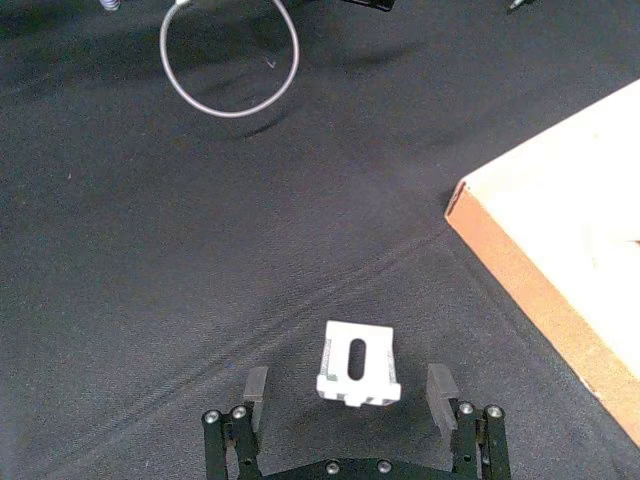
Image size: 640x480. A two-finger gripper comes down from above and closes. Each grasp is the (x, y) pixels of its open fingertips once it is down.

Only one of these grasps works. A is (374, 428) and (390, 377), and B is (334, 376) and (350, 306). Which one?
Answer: A

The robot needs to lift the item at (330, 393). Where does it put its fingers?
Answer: [[352, 432], [356, 364]]

